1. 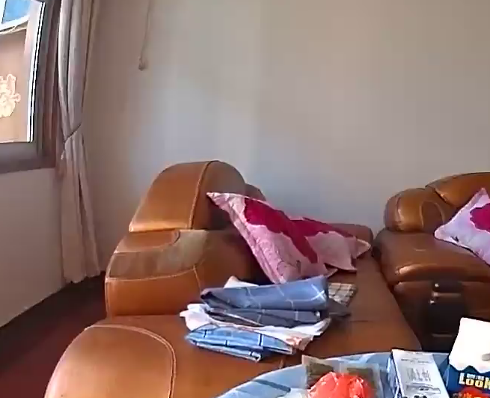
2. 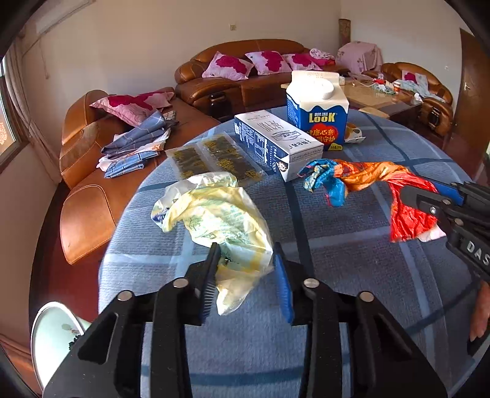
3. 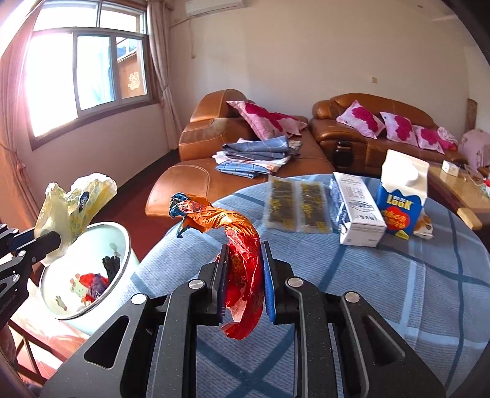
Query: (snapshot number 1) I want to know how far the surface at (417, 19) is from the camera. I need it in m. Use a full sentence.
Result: Along the camera's viewing axis, the surface at (417, 19) is 2.60 meters out.
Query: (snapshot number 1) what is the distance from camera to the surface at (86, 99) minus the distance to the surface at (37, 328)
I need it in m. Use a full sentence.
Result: The range offset of the surface at (86, 99) beyond the surface at (37, 328) is 0.59 meters.
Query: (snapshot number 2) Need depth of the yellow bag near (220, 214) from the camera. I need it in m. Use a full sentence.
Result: The yellow bag near (220, 214) lies at roughly 0.13 meters from the camera.
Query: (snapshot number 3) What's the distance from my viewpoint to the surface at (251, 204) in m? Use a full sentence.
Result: Judging by eye, the surface at (251, 204) is 0.29 meters from the camera.
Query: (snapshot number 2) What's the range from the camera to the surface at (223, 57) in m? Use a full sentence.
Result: Looking through the camera, the surface at (223, 57) is about 1.63 meters away.
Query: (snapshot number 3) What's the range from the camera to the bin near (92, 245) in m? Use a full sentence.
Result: The camera is separated from the bin near (92, 245) by 0.29 meters.
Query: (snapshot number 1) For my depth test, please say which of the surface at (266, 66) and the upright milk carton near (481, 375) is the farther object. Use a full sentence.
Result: Given the surface at (266, 66) and the upright milk carton near (481, 375), the farther one from the lens is the surface at (266, 66).
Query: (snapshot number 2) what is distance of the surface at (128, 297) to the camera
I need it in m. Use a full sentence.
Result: Along the camera's viewing axis, the surface at (128, 297) is 0.06 meters out.
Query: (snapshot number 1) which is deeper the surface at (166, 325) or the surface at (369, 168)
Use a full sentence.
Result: Between the surface at (166, 325) and the surface at (369, 168), the object deeper in the scene is the surface at (369, 168).
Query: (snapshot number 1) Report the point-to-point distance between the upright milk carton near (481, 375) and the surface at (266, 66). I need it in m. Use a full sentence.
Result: The estimated distance from the surface at (266, 66) to the upright milk carton near (481, 375) is 2.58 meters.
